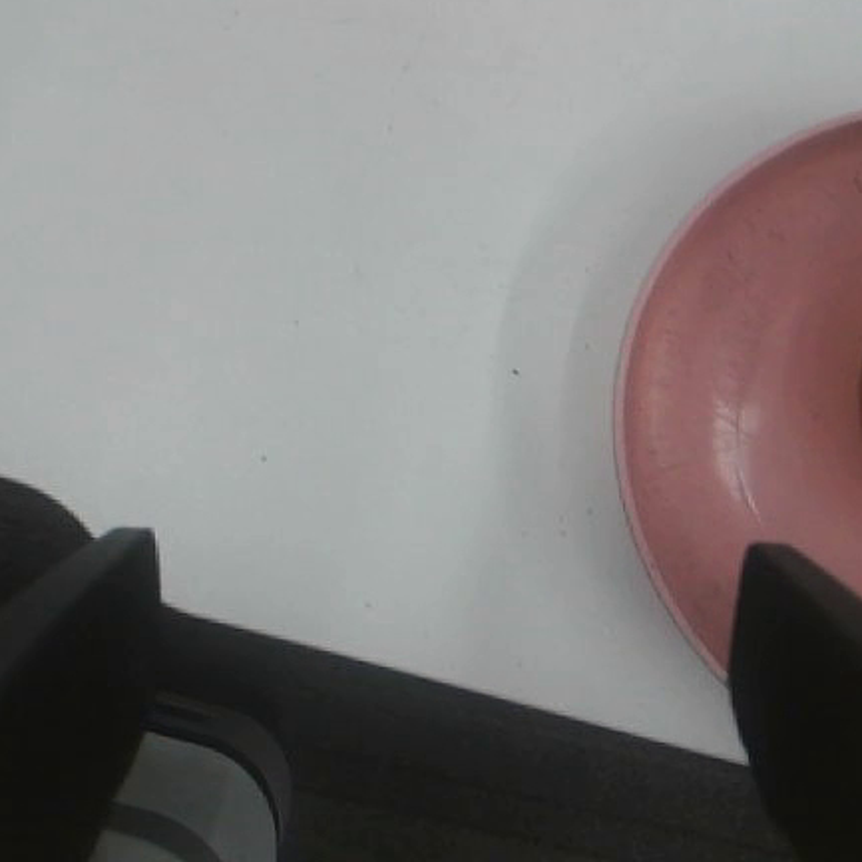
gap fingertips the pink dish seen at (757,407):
20 cm.
